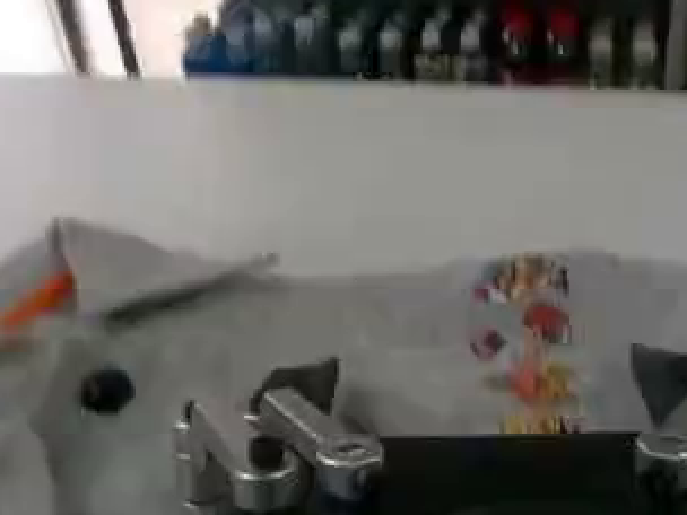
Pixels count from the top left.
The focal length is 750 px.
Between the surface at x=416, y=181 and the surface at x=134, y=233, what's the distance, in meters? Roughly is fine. 0.14 m
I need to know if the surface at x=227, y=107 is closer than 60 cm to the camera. yes
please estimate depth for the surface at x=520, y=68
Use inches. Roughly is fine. 48 in
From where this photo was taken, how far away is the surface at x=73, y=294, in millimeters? 337 mm
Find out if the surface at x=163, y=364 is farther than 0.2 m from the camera yes
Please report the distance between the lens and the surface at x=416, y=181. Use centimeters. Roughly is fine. 39 cm
